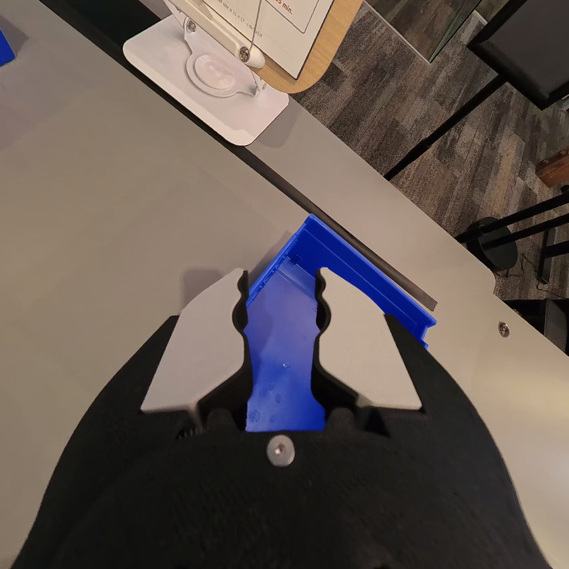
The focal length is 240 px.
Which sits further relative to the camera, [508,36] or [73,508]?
[508,36]

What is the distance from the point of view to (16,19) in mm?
317

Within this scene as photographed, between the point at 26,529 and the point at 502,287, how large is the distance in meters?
2.210

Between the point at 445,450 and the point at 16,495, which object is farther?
the point at 16,495

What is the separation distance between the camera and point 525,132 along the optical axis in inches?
86.25

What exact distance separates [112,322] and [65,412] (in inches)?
3.86

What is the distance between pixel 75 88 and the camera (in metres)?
0.322

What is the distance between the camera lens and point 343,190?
43.4 cm

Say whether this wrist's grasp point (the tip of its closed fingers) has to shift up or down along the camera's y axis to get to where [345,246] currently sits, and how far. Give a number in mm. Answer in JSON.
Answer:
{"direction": "up", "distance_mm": 39}

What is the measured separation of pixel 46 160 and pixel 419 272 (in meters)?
0.585

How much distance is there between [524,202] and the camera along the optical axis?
1931 millimetres

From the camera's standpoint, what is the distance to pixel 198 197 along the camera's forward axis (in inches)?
13.61

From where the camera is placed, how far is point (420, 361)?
75mm

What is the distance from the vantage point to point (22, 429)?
237 millimetres

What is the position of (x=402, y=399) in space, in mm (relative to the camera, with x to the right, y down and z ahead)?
(32, 31, 64)

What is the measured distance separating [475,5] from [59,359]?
3191 mm

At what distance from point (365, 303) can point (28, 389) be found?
34.5 centimetres

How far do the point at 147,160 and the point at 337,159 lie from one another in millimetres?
317

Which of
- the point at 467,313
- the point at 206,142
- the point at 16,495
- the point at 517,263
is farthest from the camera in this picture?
the point at 517,263

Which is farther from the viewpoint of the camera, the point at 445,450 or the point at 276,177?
the point at 276,177

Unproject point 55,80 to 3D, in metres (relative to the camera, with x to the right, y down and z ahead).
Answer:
(-0.303, -0.270, 0.316)

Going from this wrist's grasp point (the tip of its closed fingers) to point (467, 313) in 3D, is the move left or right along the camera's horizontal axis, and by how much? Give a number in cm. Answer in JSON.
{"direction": "right", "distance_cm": 36.0}

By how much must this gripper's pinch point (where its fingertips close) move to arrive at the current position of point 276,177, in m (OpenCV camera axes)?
(-0.013, -0.170, 0.249)

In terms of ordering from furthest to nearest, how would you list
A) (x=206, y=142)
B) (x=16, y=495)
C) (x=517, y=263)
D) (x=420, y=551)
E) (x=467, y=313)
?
(x=517, y=263)
(x=467, y=313)
(x=206, y=142)
(x=16, y=495)
(x=420, y=551)

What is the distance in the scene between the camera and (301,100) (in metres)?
1.415

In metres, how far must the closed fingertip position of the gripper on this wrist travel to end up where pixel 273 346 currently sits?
0.210

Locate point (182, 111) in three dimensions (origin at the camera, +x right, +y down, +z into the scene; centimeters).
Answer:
(-15.6, -26.5, 36.7)
